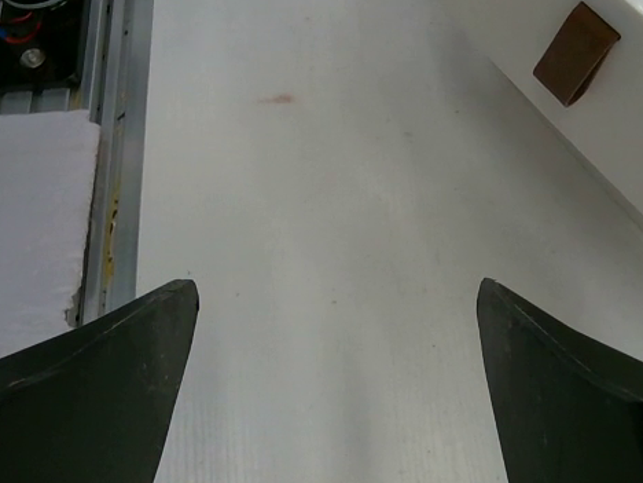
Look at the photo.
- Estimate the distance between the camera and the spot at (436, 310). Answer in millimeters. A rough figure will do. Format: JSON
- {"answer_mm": 358}
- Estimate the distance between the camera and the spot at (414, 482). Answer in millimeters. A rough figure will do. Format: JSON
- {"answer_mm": 319}
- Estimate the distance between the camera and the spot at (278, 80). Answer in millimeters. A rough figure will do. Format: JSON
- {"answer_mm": 438}
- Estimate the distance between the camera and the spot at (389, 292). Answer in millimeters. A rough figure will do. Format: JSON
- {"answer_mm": 365}
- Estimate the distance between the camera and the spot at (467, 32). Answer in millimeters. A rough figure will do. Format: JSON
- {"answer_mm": 262}
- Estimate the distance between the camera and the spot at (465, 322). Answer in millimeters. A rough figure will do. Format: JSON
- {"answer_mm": 354}
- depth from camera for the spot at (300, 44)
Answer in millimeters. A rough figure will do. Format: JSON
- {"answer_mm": 452}
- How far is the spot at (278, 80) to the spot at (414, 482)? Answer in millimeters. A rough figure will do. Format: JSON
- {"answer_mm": 312}
